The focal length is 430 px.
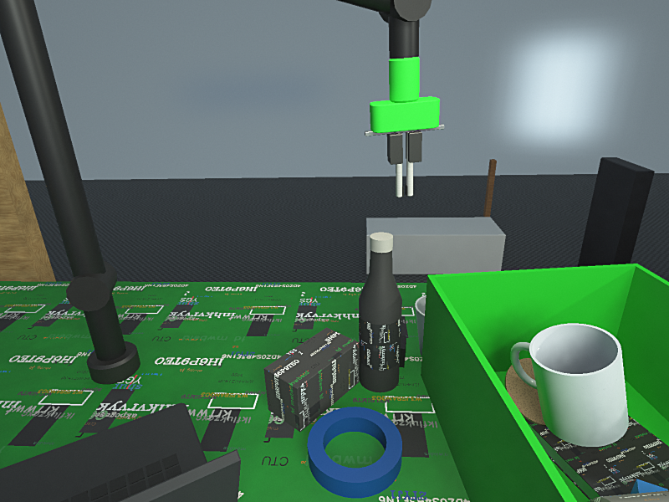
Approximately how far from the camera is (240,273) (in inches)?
108.53

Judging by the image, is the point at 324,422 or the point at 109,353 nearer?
the point at 324,422

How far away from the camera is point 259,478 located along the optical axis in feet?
1.65

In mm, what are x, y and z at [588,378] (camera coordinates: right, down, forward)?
(257, 129, 439)

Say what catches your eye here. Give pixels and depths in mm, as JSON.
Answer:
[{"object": "mug", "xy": [578, 396], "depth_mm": 452}, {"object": "box", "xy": [312, 377], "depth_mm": 553}, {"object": "bottle", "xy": [380, 320], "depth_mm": 579}]

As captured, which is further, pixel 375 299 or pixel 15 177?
pixel 15 177

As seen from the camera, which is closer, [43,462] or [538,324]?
[43,462]

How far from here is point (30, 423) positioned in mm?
589

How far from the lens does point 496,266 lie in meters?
2.62

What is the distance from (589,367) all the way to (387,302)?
25.5cm

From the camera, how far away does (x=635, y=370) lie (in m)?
0.61

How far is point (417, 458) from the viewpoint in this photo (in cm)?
52.2

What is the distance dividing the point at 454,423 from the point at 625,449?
0.20 metres

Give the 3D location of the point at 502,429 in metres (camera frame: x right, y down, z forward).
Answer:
(0.146, 0.155, 0.376)

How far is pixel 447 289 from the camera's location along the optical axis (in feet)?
1.96

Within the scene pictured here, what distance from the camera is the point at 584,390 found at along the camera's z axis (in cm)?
44.6

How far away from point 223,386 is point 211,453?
0.12 metres

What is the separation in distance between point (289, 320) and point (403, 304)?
0.23 meters
